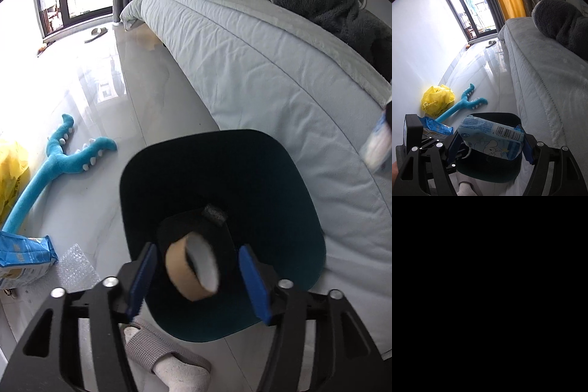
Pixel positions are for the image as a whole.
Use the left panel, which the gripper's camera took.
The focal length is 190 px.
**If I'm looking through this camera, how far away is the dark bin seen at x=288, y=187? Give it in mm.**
About 238 mm.

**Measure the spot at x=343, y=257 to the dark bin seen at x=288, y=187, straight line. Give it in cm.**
About 12.4 cm.

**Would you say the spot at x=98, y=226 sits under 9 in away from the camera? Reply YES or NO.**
NO.

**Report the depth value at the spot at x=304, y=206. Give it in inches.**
About 8.6 in.

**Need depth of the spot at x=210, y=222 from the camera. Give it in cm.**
About 44.1 cm.

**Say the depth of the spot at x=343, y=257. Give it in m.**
About 0.157 m.

